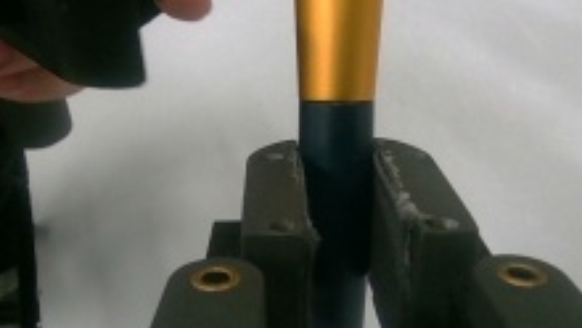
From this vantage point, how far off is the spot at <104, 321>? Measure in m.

Approximately 0.258 metres.

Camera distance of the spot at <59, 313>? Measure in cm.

Approximately 27.6 centimetres.

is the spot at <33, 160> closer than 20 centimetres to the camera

No.

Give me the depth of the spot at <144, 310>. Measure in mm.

Approximately 250 millimetres.

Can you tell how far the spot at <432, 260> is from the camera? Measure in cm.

Approximately 7.6 centimetres.

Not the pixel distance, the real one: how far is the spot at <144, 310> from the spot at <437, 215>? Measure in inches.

Approximately 7.9 inches.

